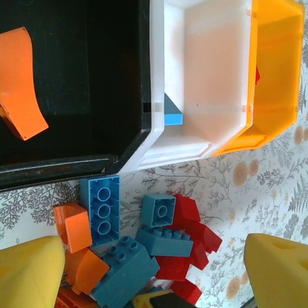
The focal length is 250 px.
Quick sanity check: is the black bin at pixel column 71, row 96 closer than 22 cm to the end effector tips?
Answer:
yes
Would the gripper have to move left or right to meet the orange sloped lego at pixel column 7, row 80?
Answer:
left
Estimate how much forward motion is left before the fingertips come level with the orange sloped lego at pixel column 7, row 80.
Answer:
0.091 m
